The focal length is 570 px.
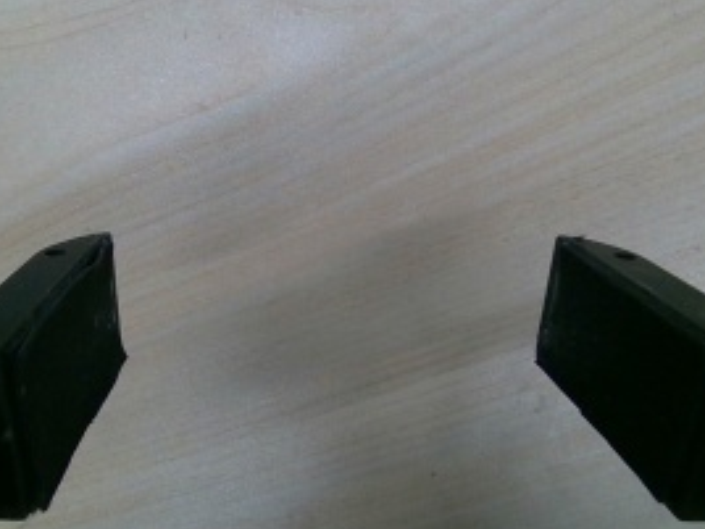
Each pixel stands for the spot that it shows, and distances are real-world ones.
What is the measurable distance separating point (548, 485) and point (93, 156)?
12.7 cm

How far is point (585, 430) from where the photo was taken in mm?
128

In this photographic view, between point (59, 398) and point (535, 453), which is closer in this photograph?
point (59, 398)

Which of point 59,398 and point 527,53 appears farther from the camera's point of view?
point 527,53

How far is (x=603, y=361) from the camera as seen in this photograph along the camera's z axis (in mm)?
87

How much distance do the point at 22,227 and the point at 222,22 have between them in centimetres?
6.8

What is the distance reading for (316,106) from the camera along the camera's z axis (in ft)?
0.41

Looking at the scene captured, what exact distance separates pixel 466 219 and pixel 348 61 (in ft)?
0.14

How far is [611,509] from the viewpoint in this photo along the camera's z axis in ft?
0.42

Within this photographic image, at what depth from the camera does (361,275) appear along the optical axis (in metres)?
0.13

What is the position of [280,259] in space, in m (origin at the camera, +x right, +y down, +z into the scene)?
(-0.017, -0.001, 0.128)

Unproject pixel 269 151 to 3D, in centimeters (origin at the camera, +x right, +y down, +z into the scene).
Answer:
(-1.9, -2.5, 12.7)

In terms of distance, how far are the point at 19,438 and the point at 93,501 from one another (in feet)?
0.25

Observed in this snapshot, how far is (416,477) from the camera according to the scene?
0.13 m

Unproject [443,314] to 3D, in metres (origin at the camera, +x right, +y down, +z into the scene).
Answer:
(0.019, 0.011, 0.128)

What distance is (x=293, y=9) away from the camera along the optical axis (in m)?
0.12

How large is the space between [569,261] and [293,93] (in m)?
0.07

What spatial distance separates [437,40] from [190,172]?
6.1cm

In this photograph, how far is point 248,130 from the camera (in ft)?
0.42

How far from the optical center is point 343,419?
12.9cm
